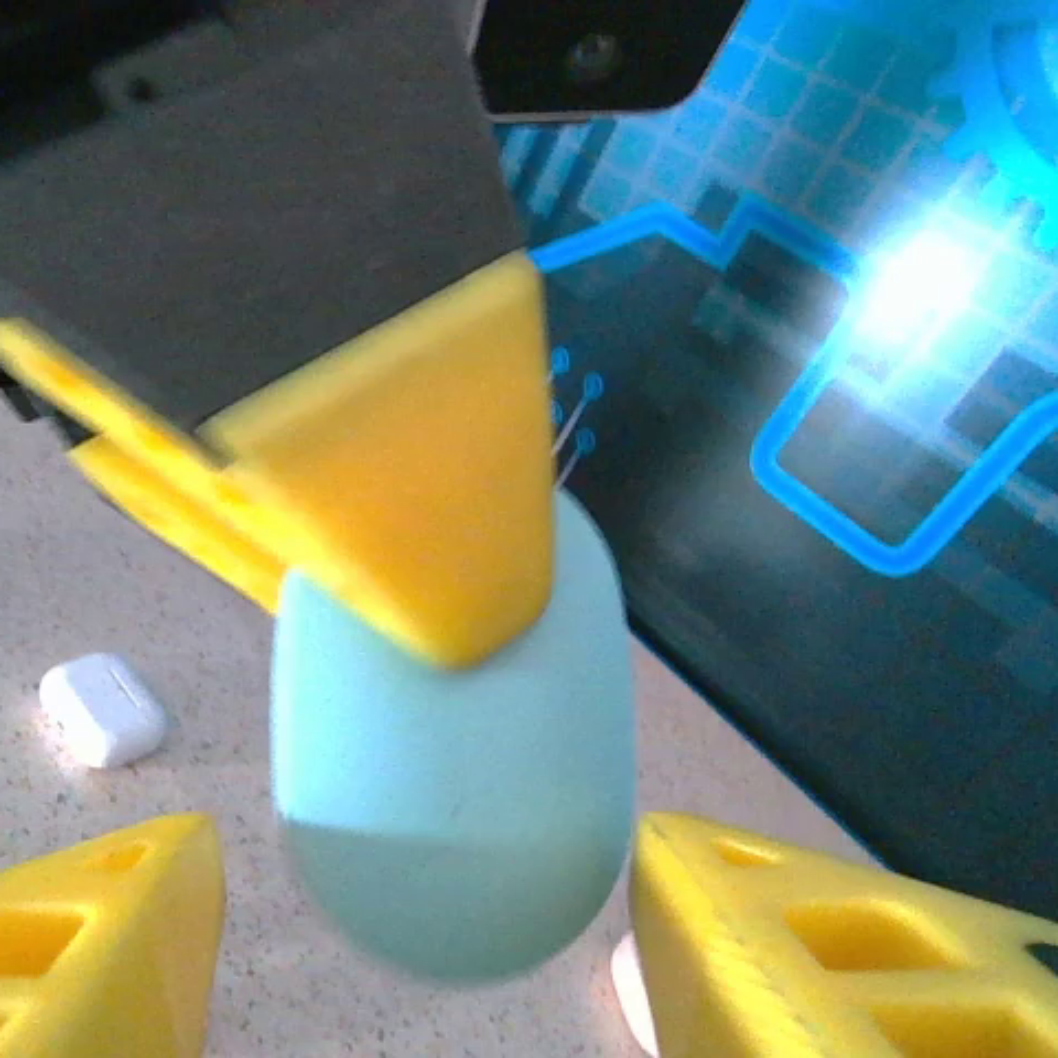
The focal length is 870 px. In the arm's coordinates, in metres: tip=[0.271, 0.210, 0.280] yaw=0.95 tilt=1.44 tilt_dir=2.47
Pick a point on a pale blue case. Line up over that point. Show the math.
Pale blue case: pixel (450, 750)
Spot straight below the gripper: (426, 858)
Gap right in the picture ≈ -0.003 m
Gap up in the picture ≈ 0.003 m
Picture right, in the arm's axes = (cos(yaw), sin(yaw)) = (cos(0.95), sin(0.95)) = (0.582, 0.813)
Picture up, in the arm's axes = (-sin(yaw), cos(yaw)) = (-0.813, 0.582)
Move = gap right × picture right + gap up × picture up = -0.003 × (0.582, 0.813) + 0.003 × (-0.813, 0.582) = (-0.004, -0.001) m
New position = tip + move = (0.271, 0.210) + (-0.004, -0.001) = (0.267, 0.209) m
Length of the move = √((-0.004)² + (-0.001)²) = 0.004 m
Lined up to begin with (within 0.02 m)? 0.004 < 0.02, so yes
